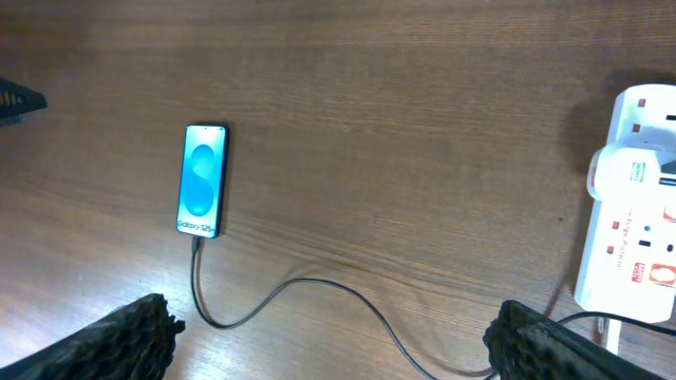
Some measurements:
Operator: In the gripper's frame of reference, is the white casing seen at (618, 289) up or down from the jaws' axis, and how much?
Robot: You'd move 5.3 in down.
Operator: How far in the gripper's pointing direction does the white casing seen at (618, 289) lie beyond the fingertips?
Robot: Roughly 6.5 in ahead of the tips.
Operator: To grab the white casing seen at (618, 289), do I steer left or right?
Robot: right
